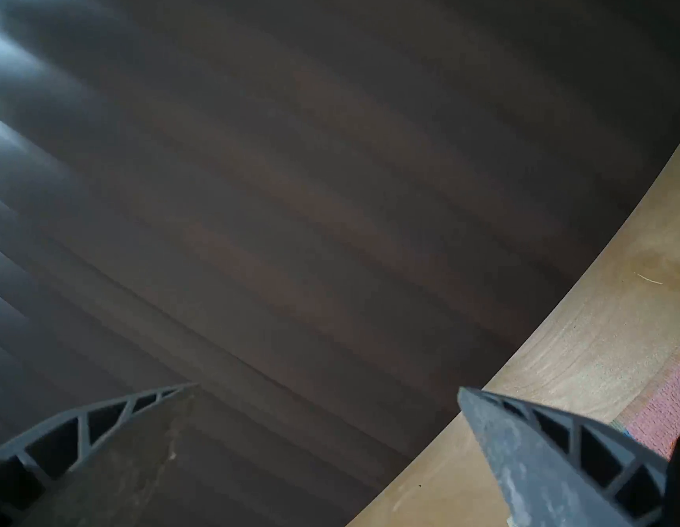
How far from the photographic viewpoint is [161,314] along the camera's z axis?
1.090 m

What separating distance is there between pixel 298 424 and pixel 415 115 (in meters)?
0.914

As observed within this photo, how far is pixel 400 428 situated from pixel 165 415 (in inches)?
44.05

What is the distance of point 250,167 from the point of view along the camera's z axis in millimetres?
918

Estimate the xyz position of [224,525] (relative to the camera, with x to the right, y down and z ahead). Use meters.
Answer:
(-0.434, 0.991, 1.311)

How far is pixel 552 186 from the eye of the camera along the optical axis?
83.2cm

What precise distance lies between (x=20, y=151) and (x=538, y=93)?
1402mm

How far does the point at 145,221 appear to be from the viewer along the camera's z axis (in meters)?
1.014

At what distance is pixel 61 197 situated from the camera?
3.412ft

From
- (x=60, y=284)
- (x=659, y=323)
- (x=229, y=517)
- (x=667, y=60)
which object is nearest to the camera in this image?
(x=659, y=323)

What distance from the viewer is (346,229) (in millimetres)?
932

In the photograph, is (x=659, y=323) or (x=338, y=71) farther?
(x=338, y=71)

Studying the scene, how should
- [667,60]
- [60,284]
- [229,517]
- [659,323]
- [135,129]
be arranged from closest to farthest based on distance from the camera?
[659,323] → [667,60] → [135,129] → [60,284] → [229,517]

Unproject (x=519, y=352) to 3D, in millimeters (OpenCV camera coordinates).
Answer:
(192, 94, 398)

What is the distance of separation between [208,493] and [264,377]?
58.0 centimetres

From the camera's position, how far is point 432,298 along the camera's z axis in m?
0.958

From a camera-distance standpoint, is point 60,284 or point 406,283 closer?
point 406,283

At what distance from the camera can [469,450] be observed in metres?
0.376

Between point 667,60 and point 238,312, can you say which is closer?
point 667,60

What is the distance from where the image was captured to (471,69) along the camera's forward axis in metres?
0.779

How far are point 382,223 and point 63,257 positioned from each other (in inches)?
38.29

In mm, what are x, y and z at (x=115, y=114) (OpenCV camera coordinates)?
(-585, -394, 940)

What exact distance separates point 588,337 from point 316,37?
781 mm
